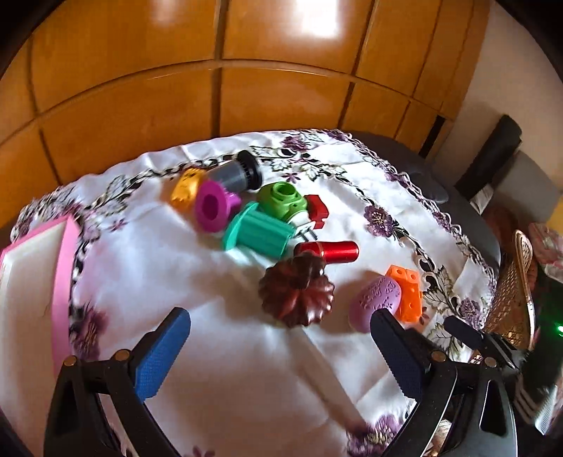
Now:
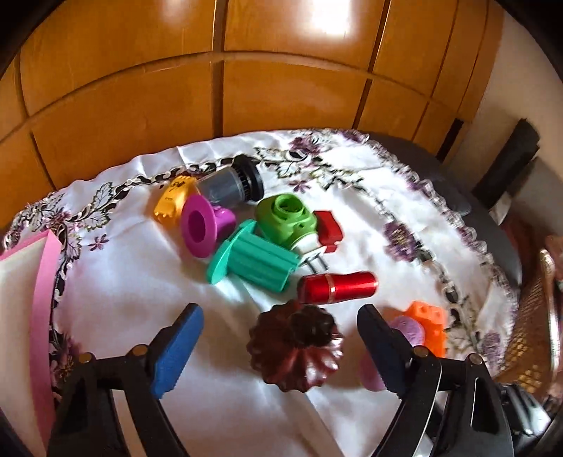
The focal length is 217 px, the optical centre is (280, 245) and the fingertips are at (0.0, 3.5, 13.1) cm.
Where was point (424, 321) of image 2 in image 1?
[400, 280]
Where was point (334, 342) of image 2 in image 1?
[327, 288]
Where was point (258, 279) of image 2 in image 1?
[262, 247]
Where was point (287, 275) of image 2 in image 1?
[285, 242]
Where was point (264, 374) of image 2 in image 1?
[272, 314]
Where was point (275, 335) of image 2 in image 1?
[280, 283]
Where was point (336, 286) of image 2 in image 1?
[325, 250]
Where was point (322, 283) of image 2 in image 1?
[313, 248]
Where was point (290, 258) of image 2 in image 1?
[288, 227]
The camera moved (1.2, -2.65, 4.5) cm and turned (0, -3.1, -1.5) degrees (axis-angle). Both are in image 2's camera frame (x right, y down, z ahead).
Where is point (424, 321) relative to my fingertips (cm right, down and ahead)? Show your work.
Match in image 1: (400, 280)
Lens distortion: too large to triangulate
Depth by eye ≈ 15.5 cm
Right of the camera ≈ 13.0 cm
Down from the camera ≈ 6.9 cm
From the fingertips = (right, down, depth) - fingertips = (13.0, 6.9, 15.5) - (0.0, 3.5, 13.1) = (13.0, 3.4, 2.4) cm
Between the fingers? no
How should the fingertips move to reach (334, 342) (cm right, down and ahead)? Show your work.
Match in image 1: (327, 288)
Lens distortion: too large to triangulate
Depth by eye ≈ 12.6 cm
Right of the camera ≈ 3.5 cm
Down from the camera ≈ 6.2 cm
From the fingertips = (right, down, depth) - fingertips = (3.5, 6.2, 12.6) - (0.0, 3.5, 13.1) = (3.5, 2.7, -0.5) cm
Between the fingers? no
